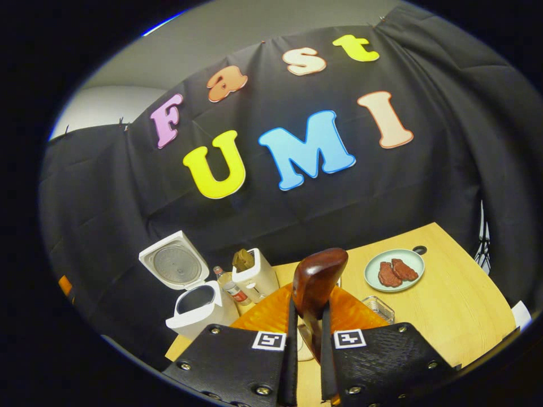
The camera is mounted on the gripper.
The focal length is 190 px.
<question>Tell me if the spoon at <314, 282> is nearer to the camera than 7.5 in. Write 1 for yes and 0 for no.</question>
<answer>1</answer>
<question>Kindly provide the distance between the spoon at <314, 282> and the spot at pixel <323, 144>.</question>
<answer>27.1 in.</answer>
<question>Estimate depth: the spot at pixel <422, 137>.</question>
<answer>20.1 in.</answer>
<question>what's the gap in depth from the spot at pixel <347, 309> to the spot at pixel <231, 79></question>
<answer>23.1 in.</answer>
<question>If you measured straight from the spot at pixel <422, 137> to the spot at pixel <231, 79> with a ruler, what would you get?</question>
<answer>36.3 in.</answer>
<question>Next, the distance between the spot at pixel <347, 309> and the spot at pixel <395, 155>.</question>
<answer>29.0 in.</answer>
